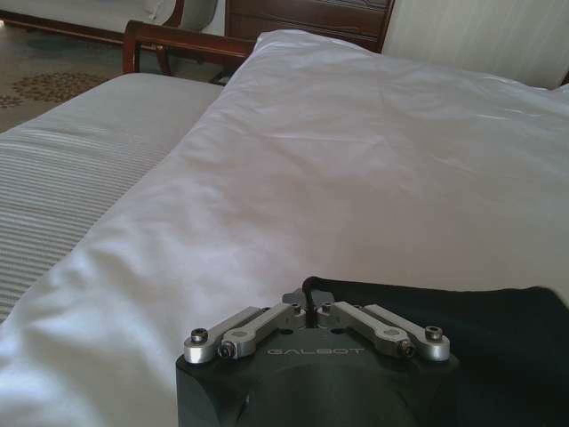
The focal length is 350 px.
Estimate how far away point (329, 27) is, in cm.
236.8
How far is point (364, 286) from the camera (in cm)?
26.5
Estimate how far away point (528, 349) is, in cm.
23.8
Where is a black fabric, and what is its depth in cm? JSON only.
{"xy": [508, 335], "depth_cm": 24.8}
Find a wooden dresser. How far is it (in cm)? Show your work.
Pixel: (356, 21)
Endpoints: (226, 25), (388, 25)
Span in the image = 388 - 226 = 162 px
Real span ≈ 110.6 cm
Depth = focal length · real span / span in the image = 350 · 110.6 / 162 = 239.0 cm
